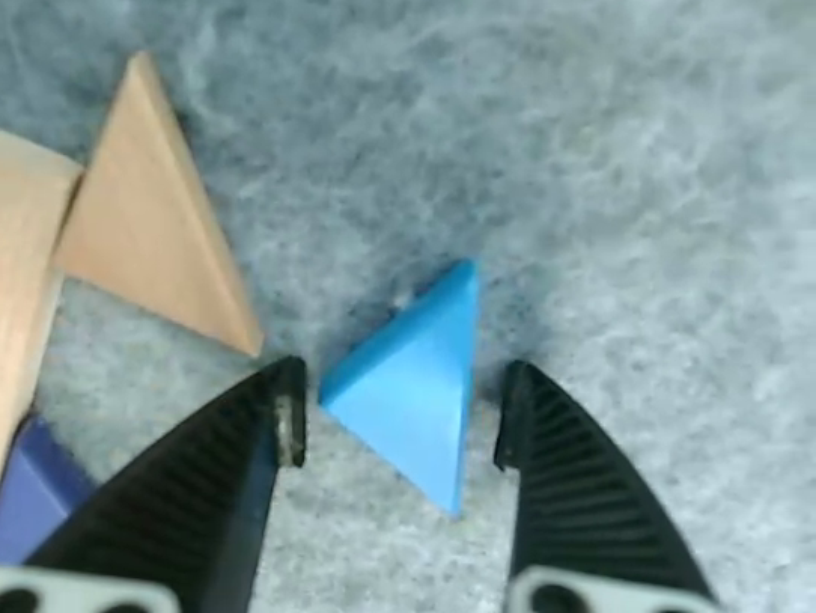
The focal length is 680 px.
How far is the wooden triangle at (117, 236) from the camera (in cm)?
10.1
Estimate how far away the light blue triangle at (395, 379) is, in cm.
11.6
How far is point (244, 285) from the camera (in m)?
0.11
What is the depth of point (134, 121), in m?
0.09
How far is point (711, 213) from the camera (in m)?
0.10
